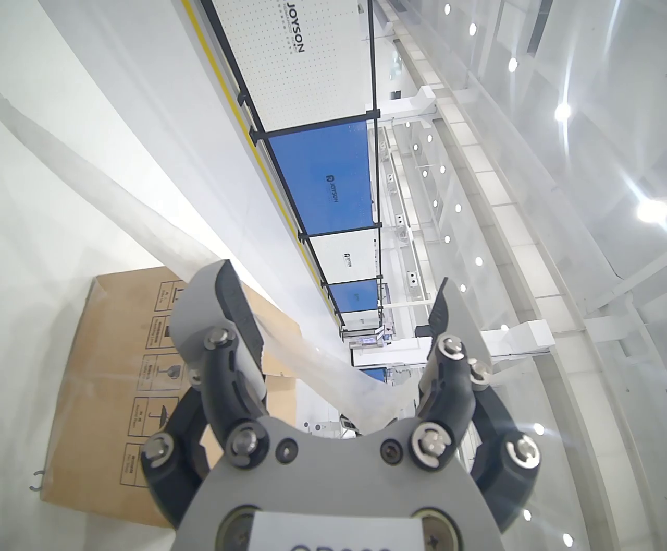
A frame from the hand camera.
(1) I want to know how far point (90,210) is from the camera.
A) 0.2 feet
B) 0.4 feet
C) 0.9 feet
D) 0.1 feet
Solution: C) 0.9 feet
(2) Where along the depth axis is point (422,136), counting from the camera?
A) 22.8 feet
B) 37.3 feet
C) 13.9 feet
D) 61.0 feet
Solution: A) 22.8 feet
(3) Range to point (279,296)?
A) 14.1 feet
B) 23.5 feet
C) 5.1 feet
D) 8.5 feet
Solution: D) 8.5 feet
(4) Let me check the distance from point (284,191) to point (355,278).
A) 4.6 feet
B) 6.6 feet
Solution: B) 6.6 feet
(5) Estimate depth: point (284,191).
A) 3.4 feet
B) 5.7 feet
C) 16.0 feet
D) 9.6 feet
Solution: D) 9.6 feet
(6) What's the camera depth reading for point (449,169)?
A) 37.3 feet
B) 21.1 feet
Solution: B) 21.1 feet
